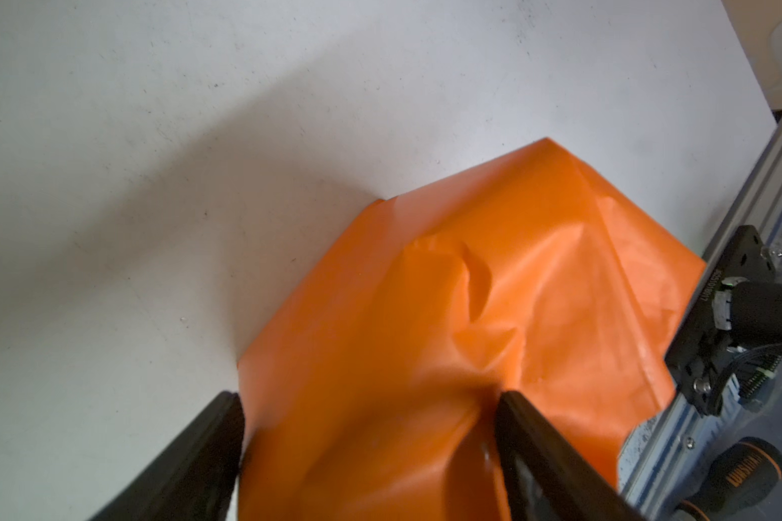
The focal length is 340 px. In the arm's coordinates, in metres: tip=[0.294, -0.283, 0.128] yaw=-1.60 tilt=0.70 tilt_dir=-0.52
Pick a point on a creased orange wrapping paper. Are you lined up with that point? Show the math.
Creased orange wrapping paper: at (463, 294)
Where the gripper would land, going straight down: (370, 409)
Error right in the image ≈ 0.017 m
Error up in the image ≈ 0.031 m
Image right, in the arm's axes = (cos(yaw), sin(yaw)) = (cos(-1.60), sin(-1.60)) = (-0.029, -1.000)
Image up, in the arm's axes = (-sin(yaw), cos(yaw)) = (1.000, -0.029)
Move = error right · image right + error up · image up = 0.017 · (-0.029, -1.000) + 0.031 · (1.000, -0.029) = (0.031, -0.018) m
New position = tip + move = (0.294, -0.283) + (0.031, -0.018) = (0.325, -0.301) m
Distance to move = √(0.031² + (-0.018)²) = 0.036 m
Lined up (within 0.02 m)? 0.036 ≥ 0.02, so no
